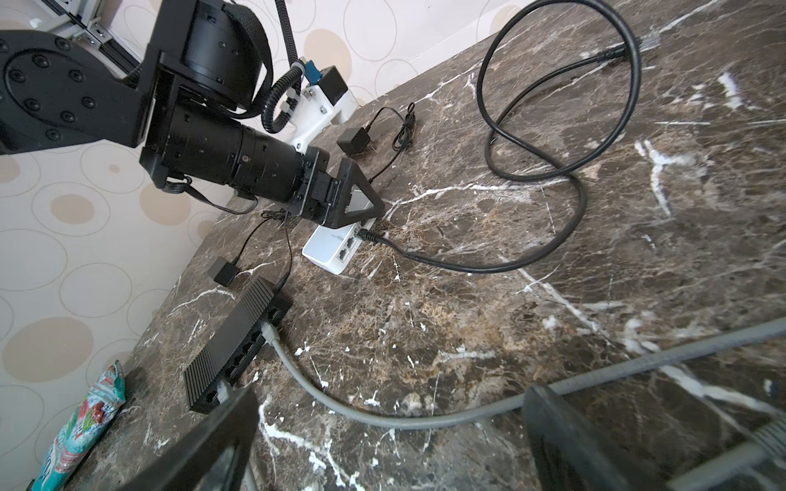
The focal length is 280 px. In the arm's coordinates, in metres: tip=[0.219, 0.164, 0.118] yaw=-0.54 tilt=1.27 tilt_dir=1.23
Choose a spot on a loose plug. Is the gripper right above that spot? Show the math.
Loose plug: at (648, 41)
Going straight down, the gripper lands at: (490, 445)
Offset right in the picture ≈ 0.228 m
Offset up in the picture ≈ 0.285 m
Picture right, in the arm's axes = (cos(yaw), sin(yaw)) = (cos(-0.54), sin(-0.54)) = (0.858, -0.514)
Picture up, in the arm's axes = (-sin(yaw), cos(yaw)) = (0.514, 0.858)
Move = offset right · picture right + offset up · picture up = 0.228 · (0.858, -0.514) + 0.285 · (0.514, 0.858) = (0.342, 0.127) m
Goal = tip + move = (0.219, 0.164) + (0.342, 0.127) = (0.561, 0.291) m
Distance to move = √(0.342² + 0.127²) = 0.365 m
Lined up (within 0.02 m)? 0.365 ≥ 0.02, so no
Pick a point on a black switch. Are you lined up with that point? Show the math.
Black switch: at (231, 353)
Going straight down, the gripper lands at: (490, 445)
Offset right in the picture ≈ -0.262 m
Offset up in the picture ≈ 0.101 m
Picture right, in the arm's axes = (cos(yaw), sin(yaw)) = (cos(-0.54), sin(-0.54)) = (0.858, -0.514)
Picture up, in the arm's axes = (-sin(yaw), cos(yaw)) = (0.514, 0.858)
Move = offset right · picture right + offset up · picture up = -0.262 · (0.858, -0.514) + 0.101 · (0.514, 0.858) = (-0.173, 0.221) m
Goal = tip + move = (0.219, 0.164) + (-0.173, 0.221) = (0.046, 0.385) m
Distance to move = √((-0.173)² + 0.221²) = 0.281 m
Lined up (within 0.02 m)? 0.281 ≥ 0.02, so no
